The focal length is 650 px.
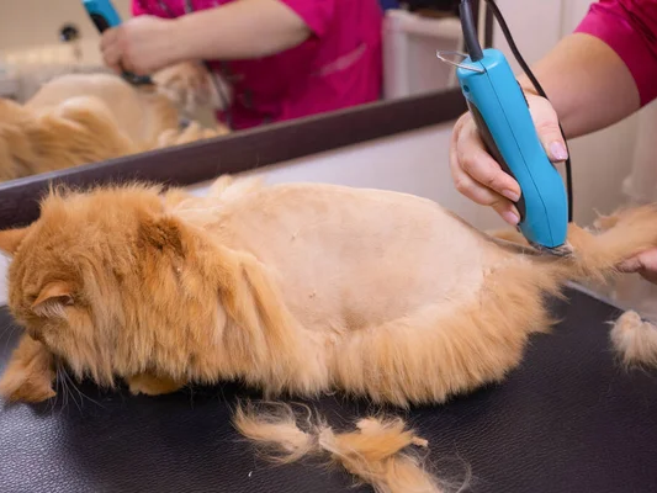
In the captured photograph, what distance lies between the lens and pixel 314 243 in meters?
0.63

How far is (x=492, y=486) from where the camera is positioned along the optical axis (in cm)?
54

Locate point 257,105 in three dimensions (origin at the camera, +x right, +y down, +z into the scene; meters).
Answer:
(-0.12, -0.23, 1.08)

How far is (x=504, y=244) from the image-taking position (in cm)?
66

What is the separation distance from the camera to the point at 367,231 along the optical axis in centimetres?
63

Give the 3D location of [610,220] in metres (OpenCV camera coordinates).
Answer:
(0.31, -0.03, 0.72)

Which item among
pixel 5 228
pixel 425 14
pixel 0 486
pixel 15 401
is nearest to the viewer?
pixel 0 486

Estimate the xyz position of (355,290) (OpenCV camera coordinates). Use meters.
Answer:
(0.03, 0.04, 0.62)

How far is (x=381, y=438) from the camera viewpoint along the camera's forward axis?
58 cm

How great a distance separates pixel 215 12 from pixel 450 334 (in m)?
0.67

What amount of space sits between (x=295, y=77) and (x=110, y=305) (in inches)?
24.3

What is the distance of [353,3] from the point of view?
1.14m

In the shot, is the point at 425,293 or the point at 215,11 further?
the point at 215,11

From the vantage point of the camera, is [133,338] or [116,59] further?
[116,59]

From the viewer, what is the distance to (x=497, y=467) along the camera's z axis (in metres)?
0.56

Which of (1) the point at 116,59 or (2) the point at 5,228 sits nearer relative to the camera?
(2) the point at 5,228

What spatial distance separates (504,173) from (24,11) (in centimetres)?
78

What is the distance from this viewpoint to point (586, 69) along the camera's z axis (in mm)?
814

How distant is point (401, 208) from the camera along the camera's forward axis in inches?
25.1

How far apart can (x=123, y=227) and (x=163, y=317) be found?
9 cm

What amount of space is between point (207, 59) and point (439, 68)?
0.41 meters

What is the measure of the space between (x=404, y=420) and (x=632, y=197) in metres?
0.68

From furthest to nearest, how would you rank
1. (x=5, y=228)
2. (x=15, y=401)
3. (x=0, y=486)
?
(x=5, y=228), (x=15, y=401), (x=0, y=486)
